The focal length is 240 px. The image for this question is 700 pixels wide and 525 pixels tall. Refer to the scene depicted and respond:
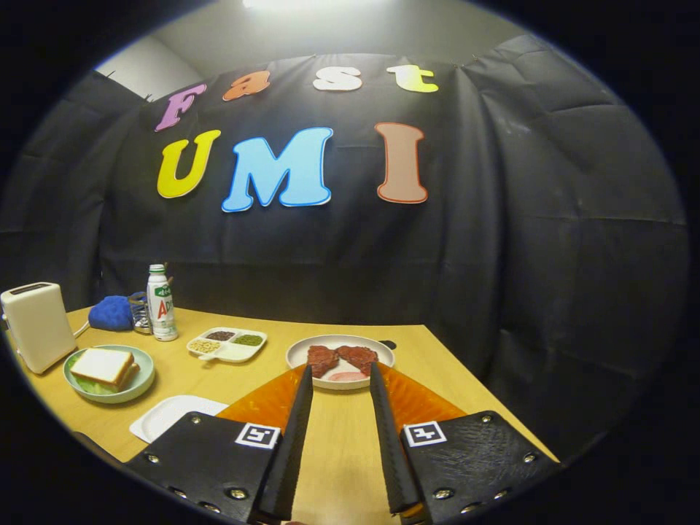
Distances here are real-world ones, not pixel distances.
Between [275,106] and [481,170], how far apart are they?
2.455ft

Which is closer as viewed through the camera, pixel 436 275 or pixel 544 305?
pixel 544 305

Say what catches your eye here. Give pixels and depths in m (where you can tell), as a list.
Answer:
- pale pink slice (346,376)
- white plate (298,351): 0.437 m
- small glass (141,311)
- blue cloth (109,313)
- bare wooden table (338,453)

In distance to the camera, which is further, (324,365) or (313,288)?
(313,288)

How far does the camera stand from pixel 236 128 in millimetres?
667

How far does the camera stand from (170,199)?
2.217ft

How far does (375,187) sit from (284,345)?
0.534 m

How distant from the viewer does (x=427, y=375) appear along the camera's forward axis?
36.3cm

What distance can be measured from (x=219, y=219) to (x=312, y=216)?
1.000 feet

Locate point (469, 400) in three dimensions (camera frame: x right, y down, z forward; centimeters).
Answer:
(17.6, 22.8, 26.0)

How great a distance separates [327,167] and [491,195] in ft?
1.572

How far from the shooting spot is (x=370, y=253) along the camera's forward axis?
25.98 inches

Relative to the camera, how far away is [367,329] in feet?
2.043

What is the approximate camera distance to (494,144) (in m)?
0.547

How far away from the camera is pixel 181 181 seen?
677mm

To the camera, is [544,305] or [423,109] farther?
[423,109]

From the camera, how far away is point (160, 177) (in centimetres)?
68.3

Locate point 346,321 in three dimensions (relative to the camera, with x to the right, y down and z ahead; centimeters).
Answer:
(-0.9, 19.6, 66.9)
